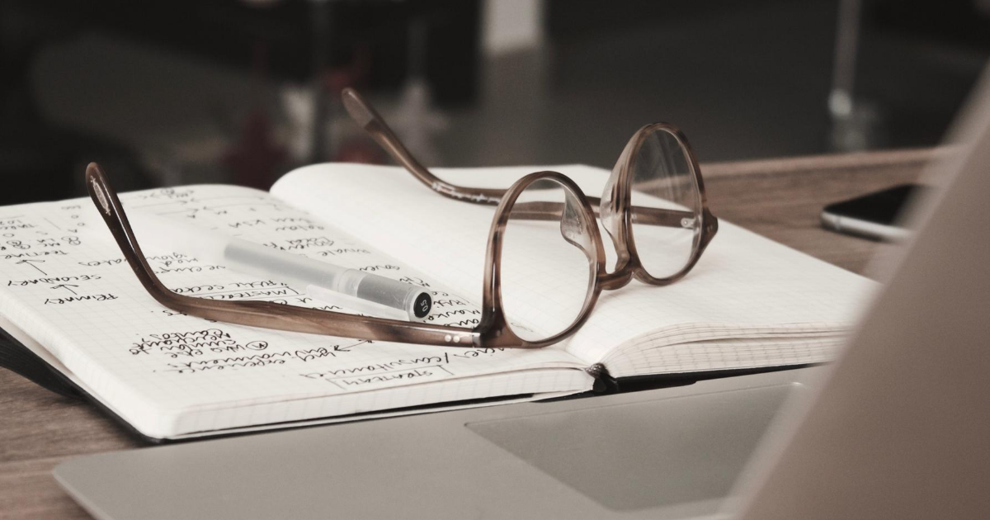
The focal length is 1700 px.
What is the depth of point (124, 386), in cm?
39.0
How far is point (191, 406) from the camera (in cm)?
38.2
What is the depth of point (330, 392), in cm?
39.3
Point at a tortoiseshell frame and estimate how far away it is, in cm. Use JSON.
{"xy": [492, 262], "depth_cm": 42.2}
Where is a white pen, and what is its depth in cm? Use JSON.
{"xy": [289, 269], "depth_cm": 46.4}
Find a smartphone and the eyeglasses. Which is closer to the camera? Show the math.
Smartphone: at (872, 213), depth ≈ 58.4 cm
Eyeglasses: at (516, 248), depth ≈ 48.3 cm
Comparison: 48.3 < 58.4
Closer: eyeglasses
